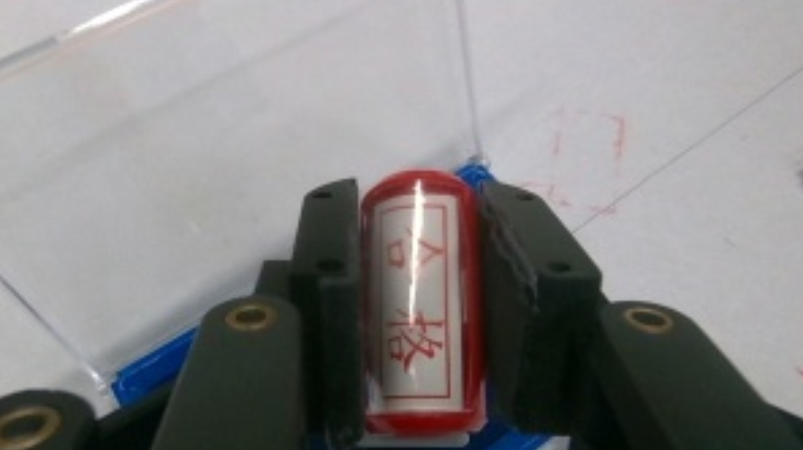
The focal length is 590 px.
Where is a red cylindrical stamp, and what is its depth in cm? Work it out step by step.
Location: (419, 210)
Edge pixels: (418, 171), (426, 434)
Span in the image = sqrt((426 - 418)^2 + (434 - 171)^2) = 263 px
Actual span ≈ 4.7 cm
Depth = focal length * actual span / span in the image = 590 * 4.7 / 263 = 10.5 cm
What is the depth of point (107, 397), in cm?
17.8
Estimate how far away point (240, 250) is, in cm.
19.9
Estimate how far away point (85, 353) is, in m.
0.18
